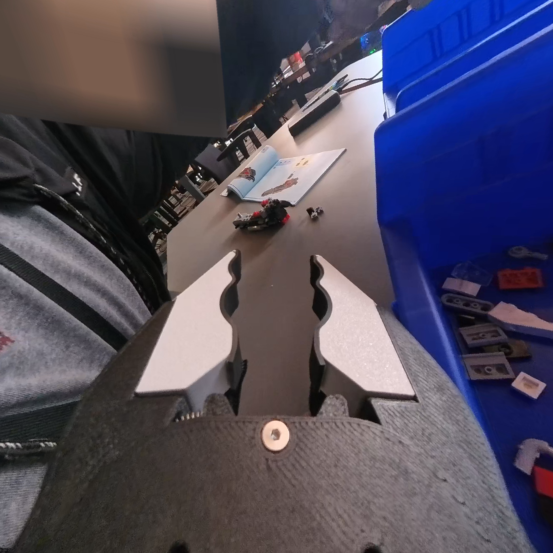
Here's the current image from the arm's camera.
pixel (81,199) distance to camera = 25 cm
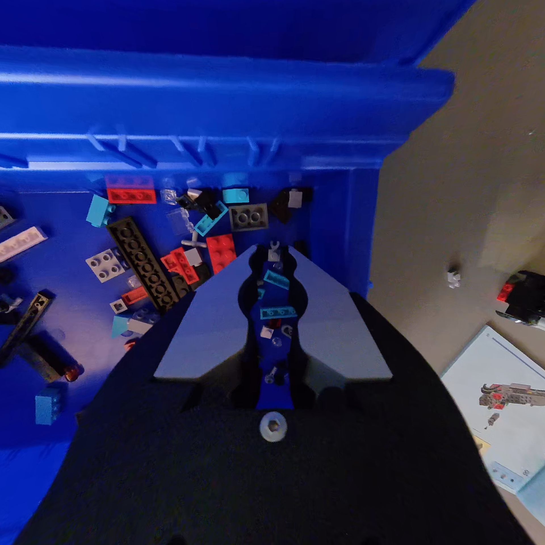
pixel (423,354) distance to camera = 20 cm
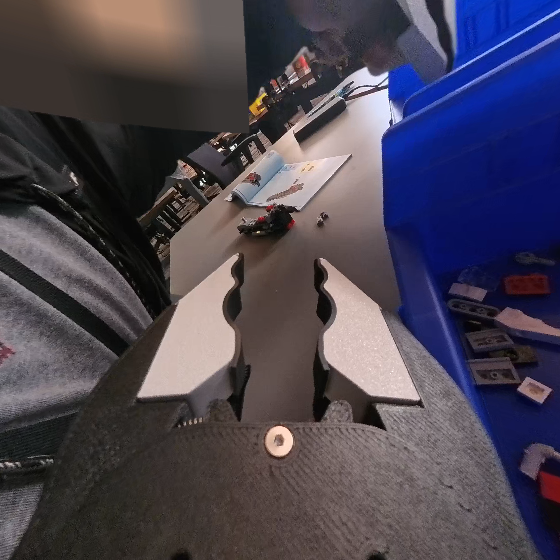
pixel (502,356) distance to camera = 12 cm
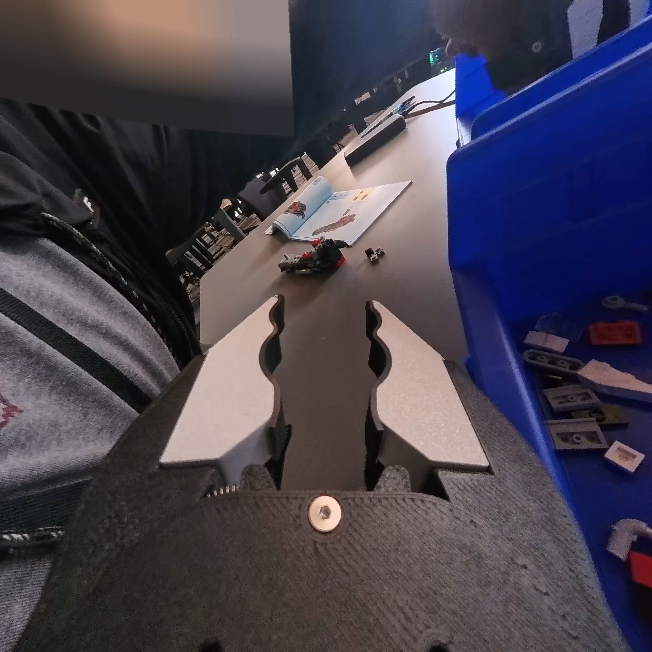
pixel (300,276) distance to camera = 38 cm
